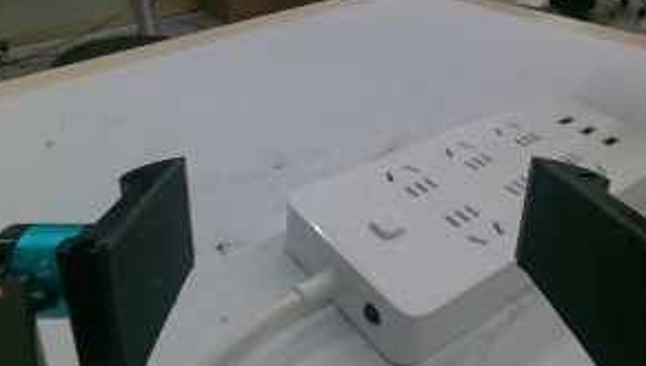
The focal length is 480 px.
1. For the log: distance between the spot at <45, 116> and the spot at <558, 347> in millimeters? Roughly is fine.
342 mm
2. How far is the spot at <238, 100> from me, looking through this camera in millimeters? Roughly is fine.
365 mm
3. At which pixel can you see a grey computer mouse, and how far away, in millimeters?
I can't find the grey computer mouse in this picture.
4. Where in the image can you see the power strip?
<476, 218>
